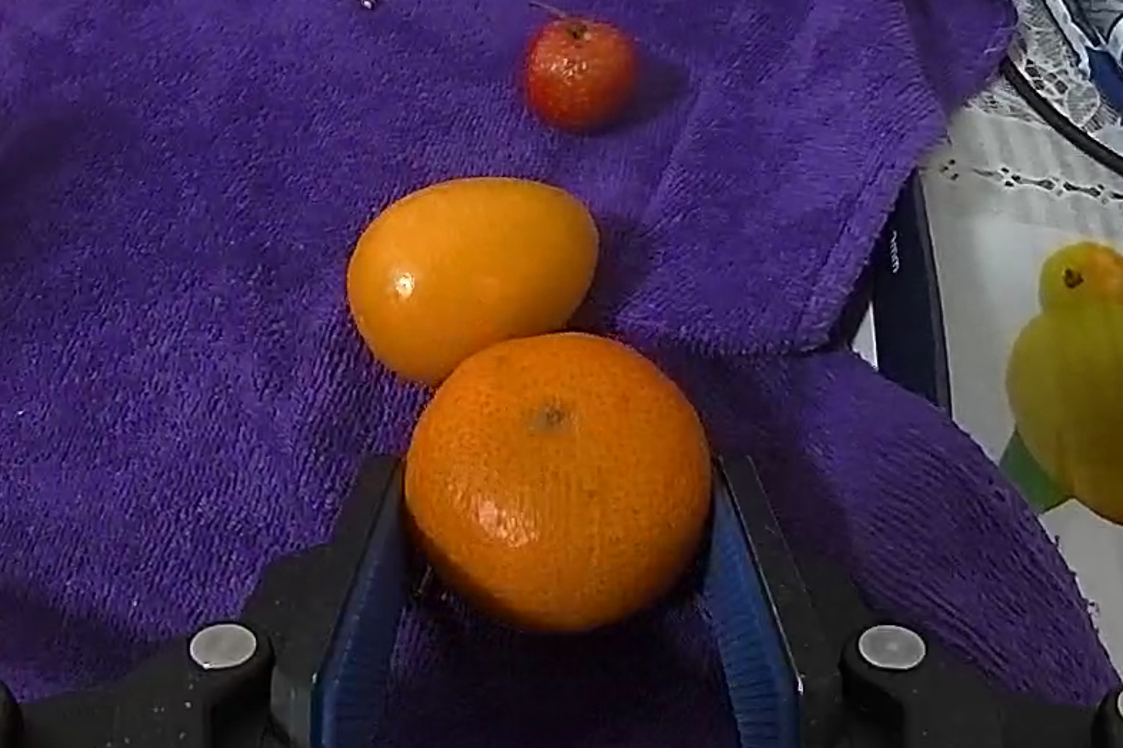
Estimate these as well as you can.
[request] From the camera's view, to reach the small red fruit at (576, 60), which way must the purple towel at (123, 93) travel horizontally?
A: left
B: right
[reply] B
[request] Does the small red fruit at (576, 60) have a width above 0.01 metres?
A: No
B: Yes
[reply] B
